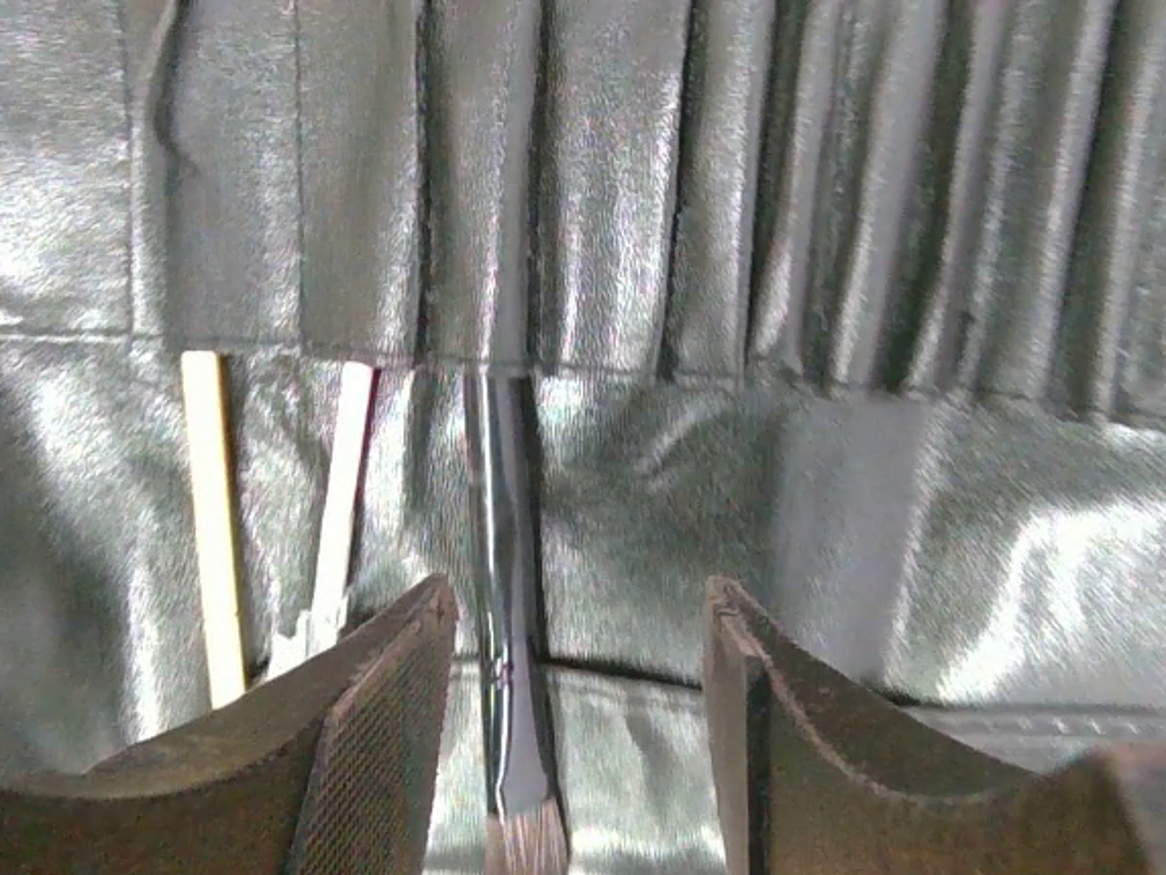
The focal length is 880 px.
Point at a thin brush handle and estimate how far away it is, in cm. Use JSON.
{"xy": [506, 549], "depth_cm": 17.7}
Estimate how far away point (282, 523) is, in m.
0.178
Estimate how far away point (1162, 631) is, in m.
0.171
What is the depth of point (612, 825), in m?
0.189
